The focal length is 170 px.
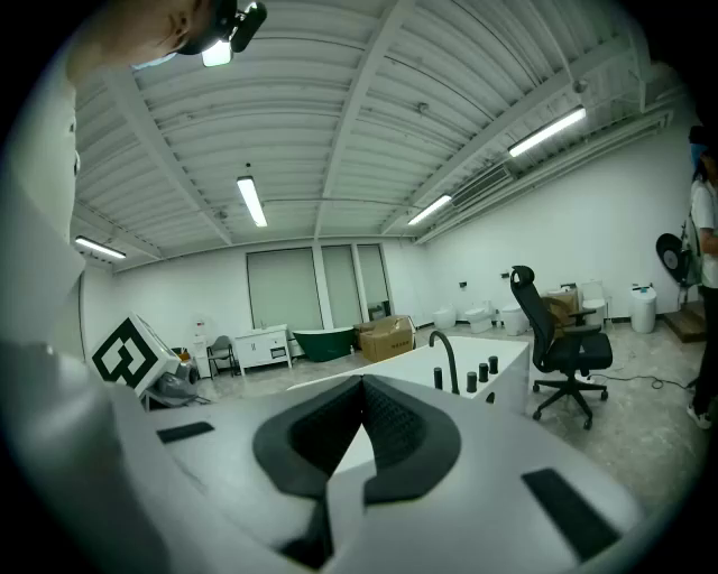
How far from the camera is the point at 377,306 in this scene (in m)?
4.400

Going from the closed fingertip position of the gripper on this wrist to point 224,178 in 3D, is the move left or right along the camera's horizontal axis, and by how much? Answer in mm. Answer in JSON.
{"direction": "left", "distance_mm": 1798}

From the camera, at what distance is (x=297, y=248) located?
3837mm

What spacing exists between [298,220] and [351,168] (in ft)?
5.400

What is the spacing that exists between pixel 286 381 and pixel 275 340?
3.054ft

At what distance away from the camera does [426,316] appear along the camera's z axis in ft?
15.348

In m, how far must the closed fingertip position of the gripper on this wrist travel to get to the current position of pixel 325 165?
2.623

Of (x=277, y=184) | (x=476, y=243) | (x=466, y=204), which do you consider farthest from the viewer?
(x=476, y=243)

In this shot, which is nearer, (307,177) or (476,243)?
(307,177)

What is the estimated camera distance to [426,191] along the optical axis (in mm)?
2650

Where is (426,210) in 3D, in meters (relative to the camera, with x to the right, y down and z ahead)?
(1.299, -1.578, 3.022)

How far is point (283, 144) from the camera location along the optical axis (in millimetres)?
1473

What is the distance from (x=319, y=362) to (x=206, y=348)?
232.0 cm

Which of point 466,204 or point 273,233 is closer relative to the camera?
point 466,204

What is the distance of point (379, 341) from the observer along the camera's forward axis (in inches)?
103.03

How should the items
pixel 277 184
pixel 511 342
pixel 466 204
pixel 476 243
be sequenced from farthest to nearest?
pixel 476 243 → pixel 466 204 → pixel 277 184 → pixel 511 342

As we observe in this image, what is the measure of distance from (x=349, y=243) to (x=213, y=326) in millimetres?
3720

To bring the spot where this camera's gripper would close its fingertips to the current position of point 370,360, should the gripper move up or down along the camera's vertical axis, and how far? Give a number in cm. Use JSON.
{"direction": "down", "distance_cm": 114.7}

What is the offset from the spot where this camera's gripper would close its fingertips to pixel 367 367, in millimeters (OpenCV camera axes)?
(56, 503, 1059)

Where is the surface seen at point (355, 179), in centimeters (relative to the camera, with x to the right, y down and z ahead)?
(-8.8, -175.4, 240.6)

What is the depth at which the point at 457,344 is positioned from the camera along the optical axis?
1309mm

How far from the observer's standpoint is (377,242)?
14.812 ft

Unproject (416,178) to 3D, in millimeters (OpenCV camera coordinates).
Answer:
(970, -1934, 2542)

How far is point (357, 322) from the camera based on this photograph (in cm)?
413.3

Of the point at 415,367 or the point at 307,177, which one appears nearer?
the point at 415,367

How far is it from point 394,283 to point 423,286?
3.218 ft

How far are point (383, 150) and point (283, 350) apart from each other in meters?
3.690
